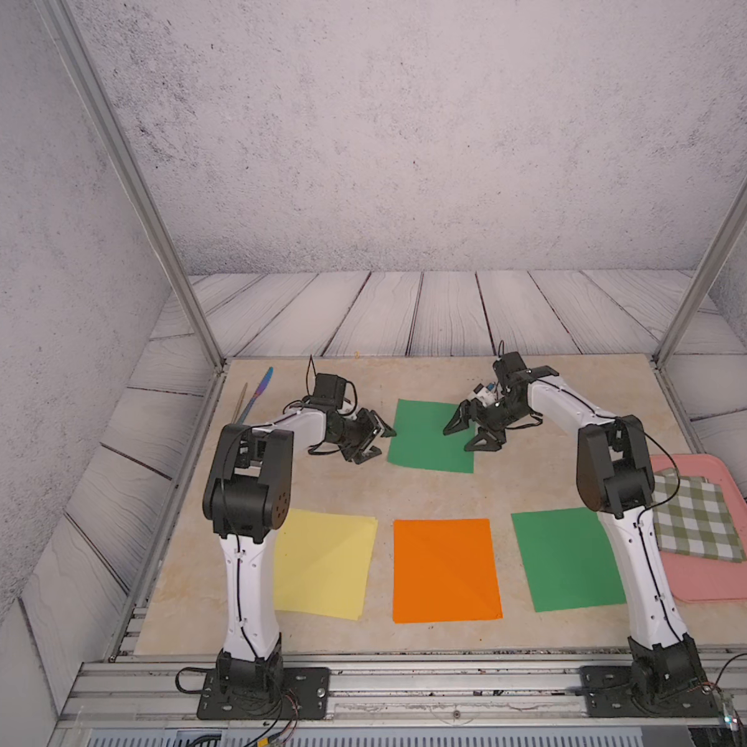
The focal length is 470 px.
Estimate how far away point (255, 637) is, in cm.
63.0
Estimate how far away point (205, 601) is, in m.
0.85
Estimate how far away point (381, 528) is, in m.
0.93
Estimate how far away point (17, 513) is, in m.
0.64
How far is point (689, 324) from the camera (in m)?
1.16
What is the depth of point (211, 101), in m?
0.82
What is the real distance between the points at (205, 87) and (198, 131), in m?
0.08
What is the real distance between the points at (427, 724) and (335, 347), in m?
0.86
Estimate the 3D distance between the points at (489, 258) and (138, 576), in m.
0.98
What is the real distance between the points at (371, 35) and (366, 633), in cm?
98.4
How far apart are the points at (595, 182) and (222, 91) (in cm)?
70.3
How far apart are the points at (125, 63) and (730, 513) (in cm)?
136.7
